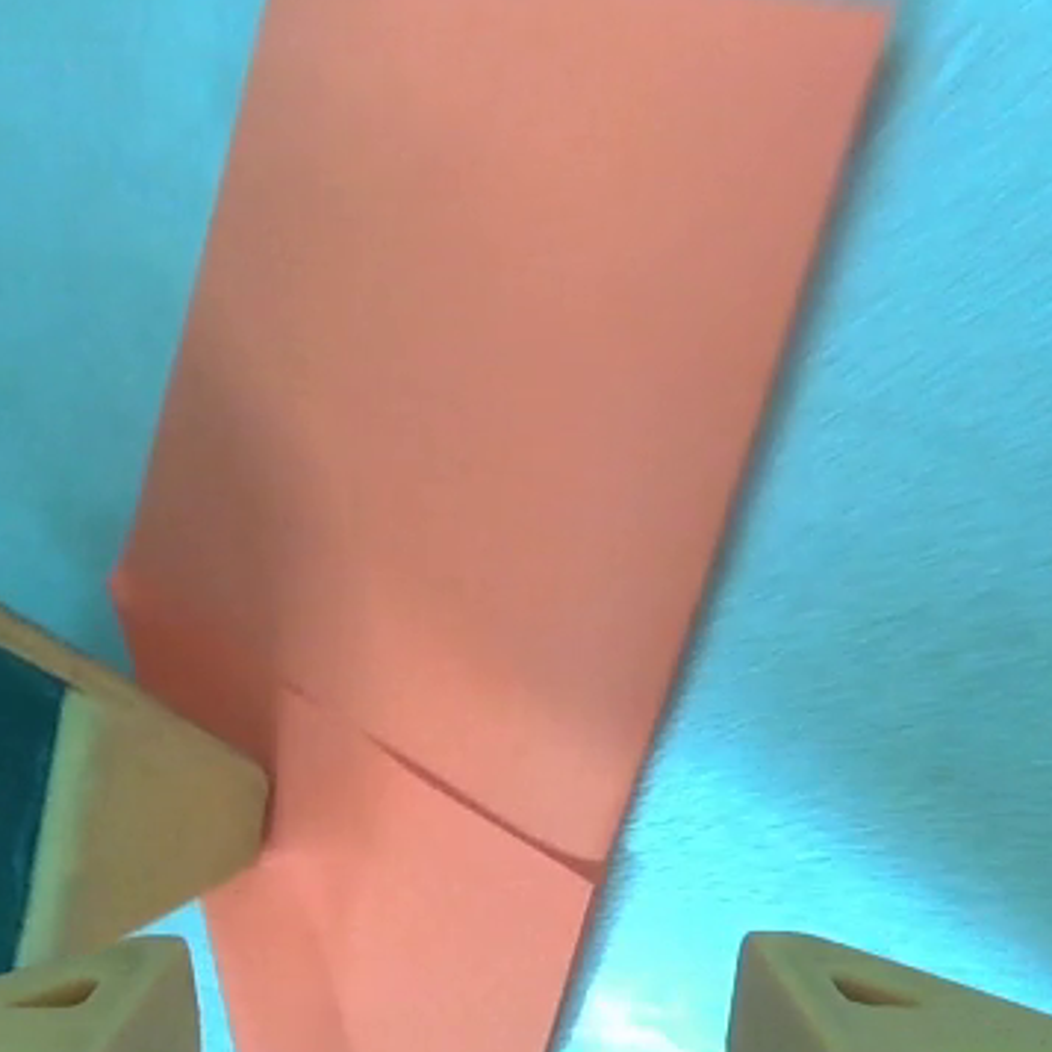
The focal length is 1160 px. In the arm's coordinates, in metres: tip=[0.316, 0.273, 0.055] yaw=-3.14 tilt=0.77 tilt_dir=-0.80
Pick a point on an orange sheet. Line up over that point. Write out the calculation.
Orange sheet: at (520, 207)
Spot straight below the gripper: (696, 887)
Error right in the image ≈ -0.022 m
Error up in the image ≈ 0.083 m
Image right, in the arm's axes = (cos(yaw), sin(yaw)) = (cos(-3.14), sin(-3.14)) = (-1.000, -0.002)
Image up, in the arm's axes = (-sin(yaw), cos(yaw)) = (0.002, -1.000)
Move = error right * image right + error up * image up = -0.022 * (-1.000, -0.002) + 0.083 * (0.002, -1.000) = (0.022, -0.083) m
New position = tip + move = (0.316, 0.273) + (0.022, -0.083) = (0.338, 0.190) m
Length of the move = sqrt(0.022^2 + (-0.083)^2) = 0.086 m
Already lined up (within 0.02 m)? 0.086 >= 0.02, so no
